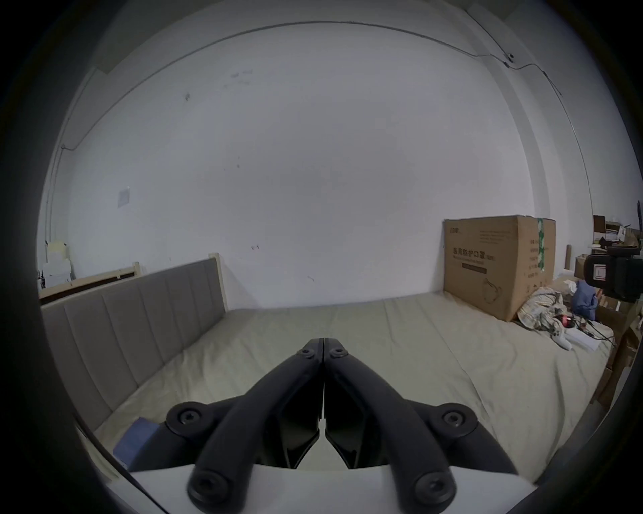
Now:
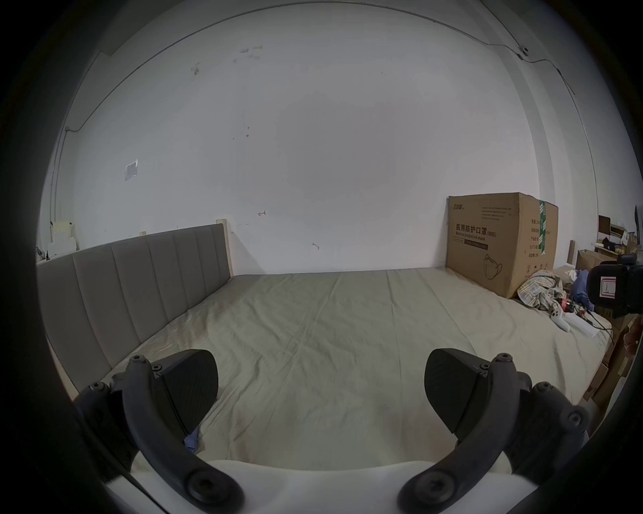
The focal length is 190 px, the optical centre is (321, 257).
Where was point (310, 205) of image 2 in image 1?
[304, 237]
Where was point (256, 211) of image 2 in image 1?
[249, 244]
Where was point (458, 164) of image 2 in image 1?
[452, 185]
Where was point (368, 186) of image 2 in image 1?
[362, 215]
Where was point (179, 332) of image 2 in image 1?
[176, 377]
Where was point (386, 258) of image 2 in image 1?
[383, 287]
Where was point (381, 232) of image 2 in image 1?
[377, 261]
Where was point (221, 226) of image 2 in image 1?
[214, 260]
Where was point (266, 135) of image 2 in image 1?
[256, 164]
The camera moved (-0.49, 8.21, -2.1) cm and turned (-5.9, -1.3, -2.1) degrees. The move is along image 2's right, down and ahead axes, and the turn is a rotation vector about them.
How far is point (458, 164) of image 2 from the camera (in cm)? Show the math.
Match in image 1: (452, 185)
Lens distortion: too large to triangulate
Estimated depth: about 101.3 cm
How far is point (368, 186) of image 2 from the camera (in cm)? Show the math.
Match in image 1: (362, 215)
Lens distortion: small
With the camera's turn undone = (362, 215) rotated by (5.9, 1.3, 2.1) degrees = (370, 195)
Shift in y = 195 - 186 = 9 px, too small to triangulate
Estimated depth: about 109.0 cm
